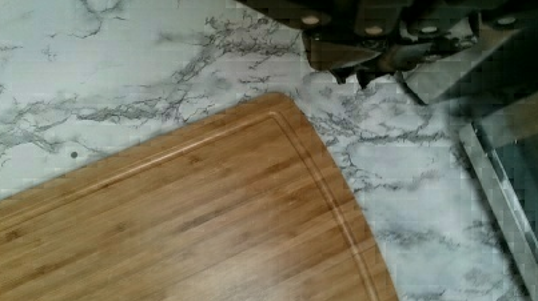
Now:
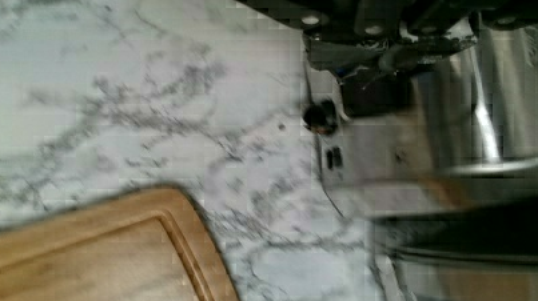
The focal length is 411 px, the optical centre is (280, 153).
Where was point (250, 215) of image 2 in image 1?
[342, 116]
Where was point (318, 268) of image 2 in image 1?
[406, 156]
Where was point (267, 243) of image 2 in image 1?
[360, 138]
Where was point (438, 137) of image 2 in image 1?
out of view
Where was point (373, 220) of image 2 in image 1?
[449, 111]
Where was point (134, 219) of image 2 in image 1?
[253, 119]
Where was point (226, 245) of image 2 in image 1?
[326, 142]
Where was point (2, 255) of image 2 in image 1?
[158, 152]
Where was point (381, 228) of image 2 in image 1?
[457, 119]
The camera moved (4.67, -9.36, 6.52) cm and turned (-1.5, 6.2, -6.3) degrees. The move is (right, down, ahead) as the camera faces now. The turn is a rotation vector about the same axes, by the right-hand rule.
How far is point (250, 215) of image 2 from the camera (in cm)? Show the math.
Same point in image 1: (342, 116)
Lens distortion: small
Corrected for the turn = (342, 116) rotated by (1.5, -6.2, 6.3) degrees = (301, 110)
Parallax in y = 110 - 215 = -105 px
Pixels from centre = 110 - 153 = -43 px
Depth = (focal length · move down - pixels from centre · move ahead) / parallax = (411 · (-9.36) - (-43) · 6.52) / (-105) = (-3846.96 - (-280.36)) / (-105) = -3566.6 / (-105) = 34.0 cm
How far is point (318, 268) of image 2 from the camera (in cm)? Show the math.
Same point in image 1: (406, 156)
Lens distortion: small
Corrected for the turn = (406, 156) rotated by (1.5, -6.2, 6.3) degrees = (358, 156)
Parallax in y = 156 - 268 = -112 px
Pixels from centre = 156 - 153 = 3 px
Depth = (focal length · move down - pixels from centre · move ahead) / parallax = (411 · (-9.36) - 3 · 6.52) / (-112) = (-3846.96 - 19.56) / (-112) = -3866.52 / (-112) = 34.5 cm
